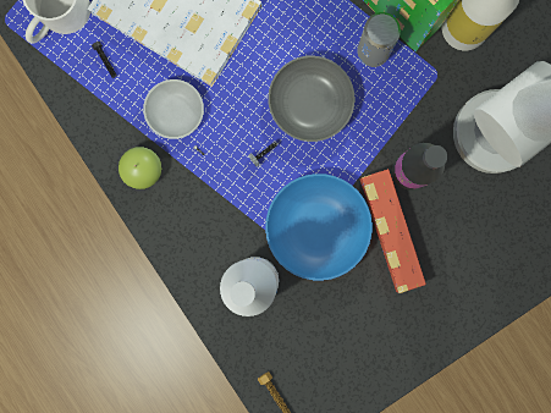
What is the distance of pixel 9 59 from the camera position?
1.968m

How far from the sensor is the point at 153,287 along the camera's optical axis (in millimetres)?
1936

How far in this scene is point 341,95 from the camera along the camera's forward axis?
1.247 m

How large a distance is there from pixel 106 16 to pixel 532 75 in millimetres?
658

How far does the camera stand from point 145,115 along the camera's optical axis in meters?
1.240

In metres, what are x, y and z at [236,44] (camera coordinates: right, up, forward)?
(-0.062, 0.260, 1.264)

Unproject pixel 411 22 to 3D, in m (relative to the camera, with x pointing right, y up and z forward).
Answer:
(0.204, 0.276, 1.164)

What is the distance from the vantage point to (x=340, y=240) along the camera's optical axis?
1.245 metres

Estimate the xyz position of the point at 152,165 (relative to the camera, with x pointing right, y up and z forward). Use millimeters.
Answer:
(-188, 62, 1210)

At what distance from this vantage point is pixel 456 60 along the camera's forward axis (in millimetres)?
1258

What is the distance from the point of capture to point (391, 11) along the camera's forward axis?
1.196 meters

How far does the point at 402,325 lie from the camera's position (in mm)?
1242

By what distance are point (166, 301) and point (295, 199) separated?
790 mm

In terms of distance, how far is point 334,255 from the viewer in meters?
1.240
